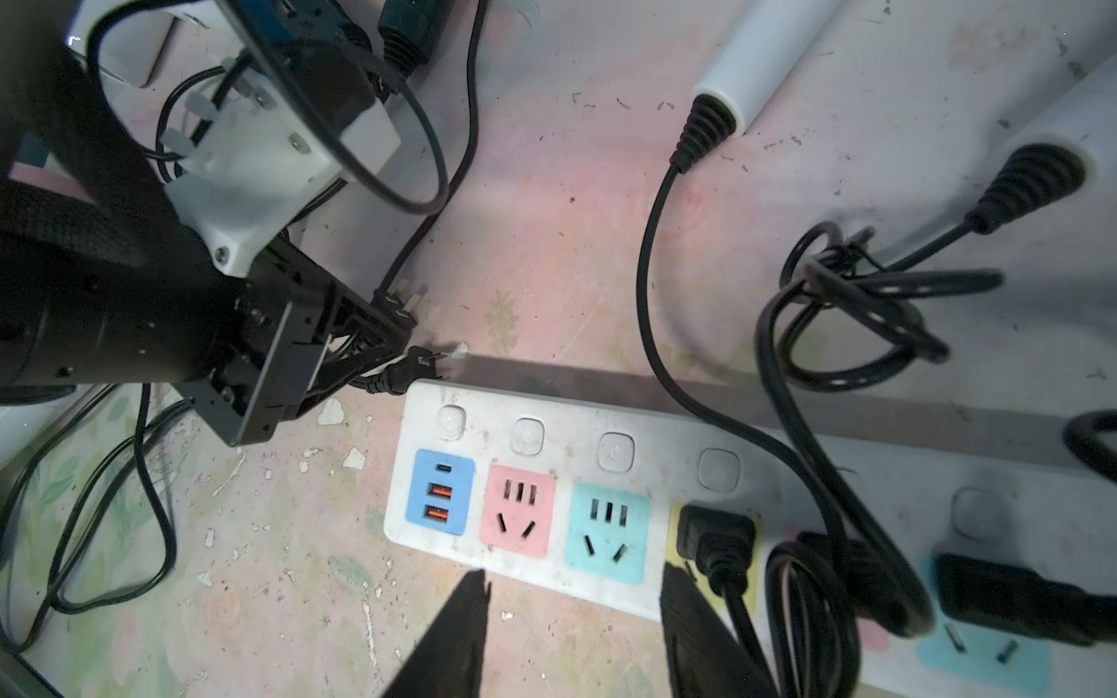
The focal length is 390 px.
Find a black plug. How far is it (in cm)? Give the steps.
Position in the image: (413, 367)
Endpoints: (371, 393), (439, 353)
Size in pixels = sqrt((439 - 371)^2 + (393 - 353)^2) = 79 px
Actual size: about 4.6 cm
Distance from the camera = focal length * actual size / size in pixels = 390 * 4.6 / 79 = 22.7 cm
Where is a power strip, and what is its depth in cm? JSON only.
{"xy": [583, 478], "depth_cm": 17.3}
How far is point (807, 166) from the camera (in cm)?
19.3
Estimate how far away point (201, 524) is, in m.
0.28
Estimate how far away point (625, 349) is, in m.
0.21
